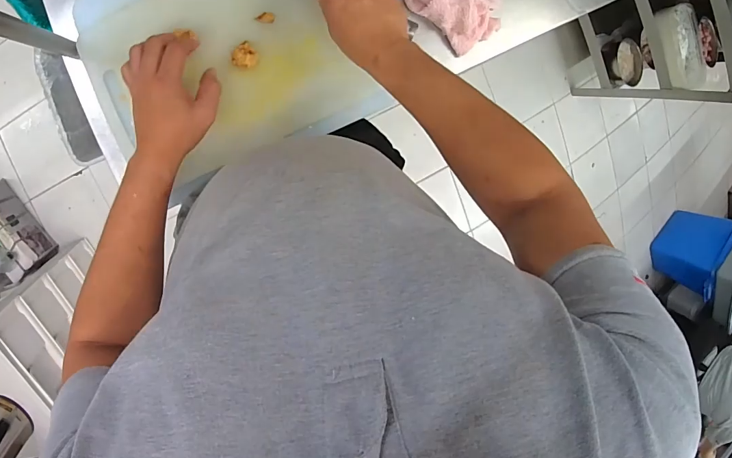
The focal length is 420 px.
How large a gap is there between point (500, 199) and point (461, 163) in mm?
60

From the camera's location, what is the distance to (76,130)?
82.8 cm

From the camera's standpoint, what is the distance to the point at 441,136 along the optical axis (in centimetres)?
44.3

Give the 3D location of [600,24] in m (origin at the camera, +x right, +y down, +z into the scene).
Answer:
(0.989, -0.750, 1.363)

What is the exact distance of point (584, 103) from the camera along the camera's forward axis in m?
1.784

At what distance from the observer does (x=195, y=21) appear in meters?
0.474

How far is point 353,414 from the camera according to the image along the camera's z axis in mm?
205

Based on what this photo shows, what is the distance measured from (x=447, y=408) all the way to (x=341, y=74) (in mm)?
476

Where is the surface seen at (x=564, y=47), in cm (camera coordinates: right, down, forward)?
(91.1, -73.9, 158.7)

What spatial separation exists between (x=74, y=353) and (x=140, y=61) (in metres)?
0.335

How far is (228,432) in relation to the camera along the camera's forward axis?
0.647ft

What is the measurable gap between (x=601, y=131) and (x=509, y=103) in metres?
0.629

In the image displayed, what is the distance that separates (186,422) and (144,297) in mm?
240

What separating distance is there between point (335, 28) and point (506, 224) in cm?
29.3

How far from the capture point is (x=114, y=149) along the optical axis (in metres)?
0.516

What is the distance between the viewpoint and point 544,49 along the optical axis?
156.8 centimetres

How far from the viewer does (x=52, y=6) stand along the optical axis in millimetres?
427

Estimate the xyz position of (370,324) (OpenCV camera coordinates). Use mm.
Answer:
(4, 58, 252)
